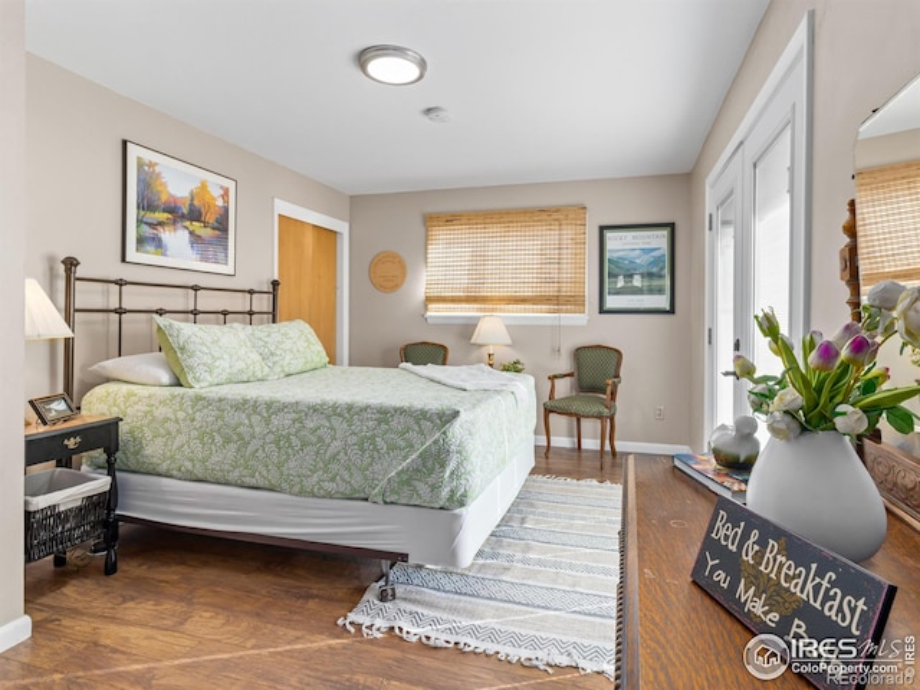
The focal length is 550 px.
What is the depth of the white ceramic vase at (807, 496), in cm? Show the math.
Edge pixels: (755, 463), (887, 529)
Physical size ~ 21.3 cm
Size in pixels = sqrt((887 - 755)**2 + (529 - 463)**2) = 148 px
Depth = focal length * physical size / size in pixels = 550 * 21.3 / 148 = 79.2 cm
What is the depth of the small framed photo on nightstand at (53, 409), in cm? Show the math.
Edge pixels: (28, 402), (78, 413)
Physical size ~ 22.9 cm
Size in pixels = sqrt((78 - 28)**2 + (413 - 402)**2) = 51 px
Depth = focal length * physical size / size in pixels = 550 * 22.9 / 51 = 247.0 cm
